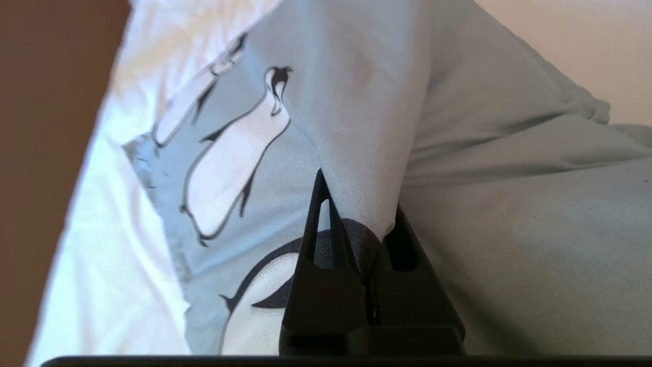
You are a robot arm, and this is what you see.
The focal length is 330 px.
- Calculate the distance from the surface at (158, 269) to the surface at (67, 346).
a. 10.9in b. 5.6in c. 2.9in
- b.
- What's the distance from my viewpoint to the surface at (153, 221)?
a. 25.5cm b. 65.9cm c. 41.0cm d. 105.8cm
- c.
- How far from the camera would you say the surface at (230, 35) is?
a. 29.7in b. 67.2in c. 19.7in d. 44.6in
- c.
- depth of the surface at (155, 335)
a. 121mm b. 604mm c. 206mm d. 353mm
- d.
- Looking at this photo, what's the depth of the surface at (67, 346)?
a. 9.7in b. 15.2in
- b.
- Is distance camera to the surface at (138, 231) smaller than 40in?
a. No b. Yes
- b.
